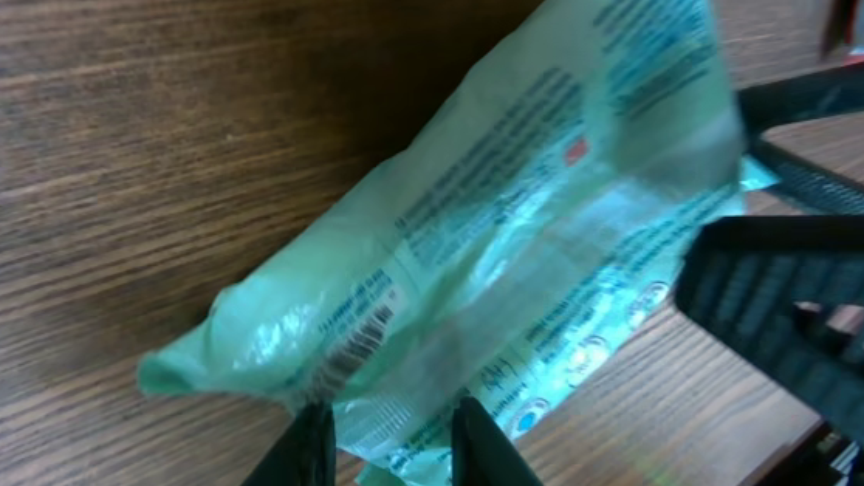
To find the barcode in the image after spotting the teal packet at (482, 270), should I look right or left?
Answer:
left
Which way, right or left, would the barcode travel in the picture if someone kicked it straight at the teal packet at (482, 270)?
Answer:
right
